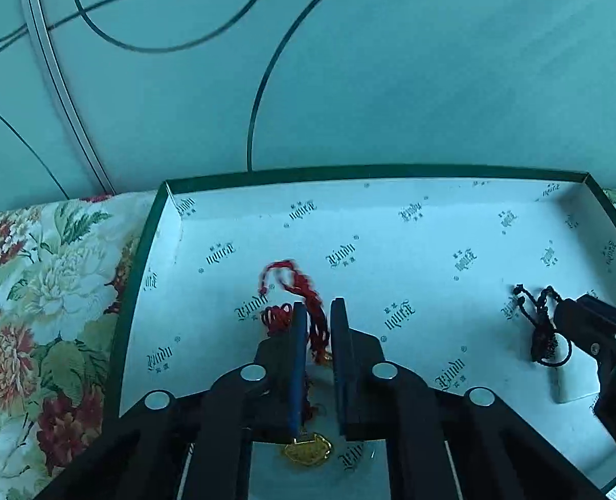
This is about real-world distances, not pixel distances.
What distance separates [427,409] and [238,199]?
0.523 feet

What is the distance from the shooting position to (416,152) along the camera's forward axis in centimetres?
24.5

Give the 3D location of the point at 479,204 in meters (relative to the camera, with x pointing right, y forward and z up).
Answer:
(0.123, 0.200, 0.032)

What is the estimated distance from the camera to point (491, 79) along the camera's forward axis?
18.7 centimetres

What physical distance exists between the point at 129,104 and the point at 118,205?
0.081m

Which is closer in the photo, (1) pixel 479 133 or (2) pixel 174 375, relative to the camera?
(2) pixel 174 375

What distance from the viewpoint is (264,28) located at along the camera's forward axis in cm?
16.5

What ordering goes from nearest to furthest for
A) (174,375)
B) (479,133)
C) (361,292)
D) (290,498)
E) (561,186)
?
(290,498), (174,375), (361,292), (561,186), (479,133)

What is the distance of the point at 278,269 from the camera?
0.173m

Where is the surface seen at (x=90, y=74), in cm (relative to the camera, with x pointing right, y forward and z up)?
(-17.1, 17.1, 13.2)

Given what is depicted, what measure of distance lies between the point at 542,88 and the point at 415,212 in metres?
0.170

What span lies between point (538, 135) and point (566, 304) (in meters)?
0.191

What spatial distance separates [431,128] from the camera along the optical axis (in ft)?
0.745

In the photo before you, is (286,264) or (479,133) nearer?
(286,264)

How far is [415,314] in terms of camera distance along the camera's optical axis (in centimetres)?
15.7

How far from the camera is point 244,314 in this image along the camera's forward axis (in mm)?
160

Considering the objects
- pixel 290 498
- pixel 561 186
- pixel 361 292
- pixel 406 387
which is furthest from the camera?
pixel 561 186

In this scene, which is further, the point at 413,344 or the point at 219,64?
the point at 219,64

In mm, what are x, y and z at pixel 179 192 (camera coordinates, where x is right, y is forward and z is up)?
(-80, 181, 35)

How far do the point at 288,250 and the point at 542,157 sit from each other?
0.889ft

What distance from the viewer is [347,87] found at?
0.661ft

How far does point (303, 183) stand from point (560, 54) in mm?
243

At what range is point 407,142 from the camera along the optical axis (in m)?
0.238
